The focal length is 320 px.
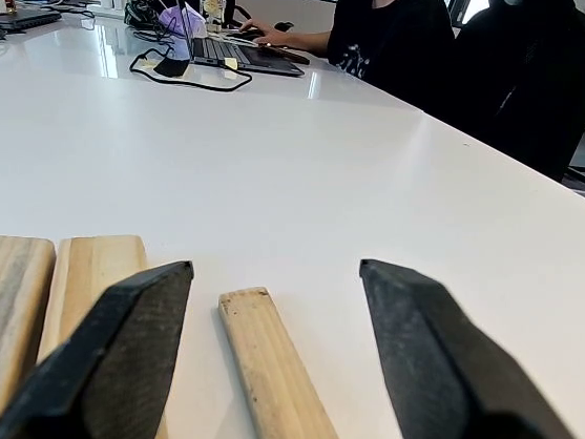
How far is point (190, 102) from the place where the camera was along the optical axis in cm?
38.5

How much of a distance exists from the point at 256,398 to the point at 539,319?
0.524ft

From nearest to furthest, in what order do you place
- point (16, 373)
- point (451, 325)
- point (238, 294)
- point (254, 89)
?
point (451, 325)
point (16, 373)
point (238, 294)
point (254, 89)

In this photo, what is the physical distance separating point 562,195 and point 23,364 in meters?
0.443

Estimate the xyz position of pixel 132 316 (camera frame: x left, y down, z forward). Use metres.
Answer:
(0.032, 0.019, 0.062)

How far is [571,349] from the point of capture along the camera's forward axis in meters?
0.153

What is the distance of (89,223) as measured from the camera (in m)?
0.174

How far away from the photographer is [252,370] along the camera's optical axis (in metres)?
0.104

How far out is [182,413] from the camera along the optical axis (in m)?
0.098

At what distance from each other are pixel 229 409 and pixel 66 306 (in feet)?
0.222

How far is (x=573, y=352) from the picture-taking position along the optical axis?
0.151 metres

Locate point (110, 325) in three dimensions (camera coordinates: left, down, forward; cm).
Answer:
(3.4, 2.0, 5.8)

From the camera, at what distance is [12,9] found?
0.665m

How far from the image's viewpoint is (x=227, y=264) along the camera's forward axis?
162 millimetres

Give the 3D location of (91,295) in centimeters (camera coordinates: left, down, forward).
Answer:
(7.4, 2.8, 11.5)

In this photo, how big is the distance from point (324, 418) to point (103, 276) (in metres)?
0.098

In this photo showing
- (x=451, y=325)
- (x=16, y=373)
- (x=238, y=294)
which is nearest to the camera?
(x=451, y=325)

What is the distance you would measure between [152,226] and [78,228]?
0.036m

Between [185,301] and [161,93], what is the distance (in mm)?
371

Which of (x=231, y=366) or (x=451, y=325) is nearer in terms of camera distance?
(x=451, y=325)

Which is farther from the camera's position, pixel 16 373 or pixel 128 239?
pixel 128 239

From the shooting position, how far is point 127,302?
0.064 metres
